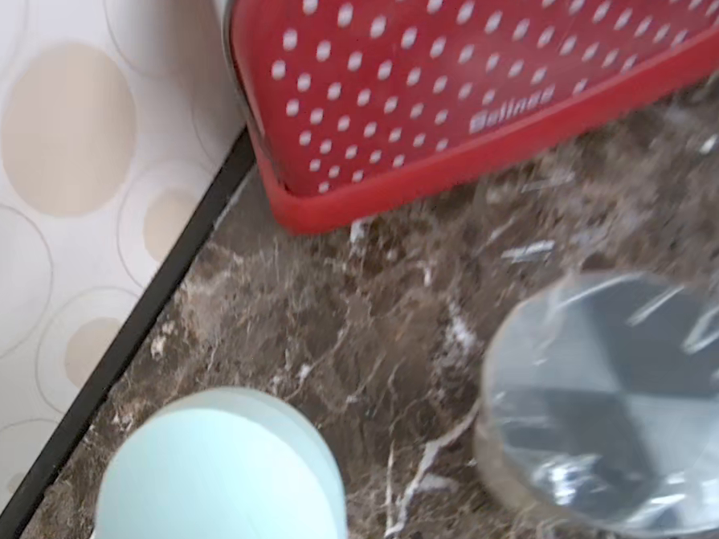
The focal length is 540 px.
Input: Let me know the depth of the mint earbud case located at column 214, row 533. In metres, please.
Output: 0.077 metres
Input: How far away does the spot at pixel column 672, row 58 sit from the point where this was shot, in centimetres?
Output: 34.0 centimetres
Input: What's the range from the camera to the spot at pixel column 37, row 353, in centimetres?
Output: 34.2 centimetres
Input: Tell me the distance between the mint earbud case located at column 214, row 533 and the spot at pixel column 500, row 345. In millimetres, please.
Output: 118 millimetres
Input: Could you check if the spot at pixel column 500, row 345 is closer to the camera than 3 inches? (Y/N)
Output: N
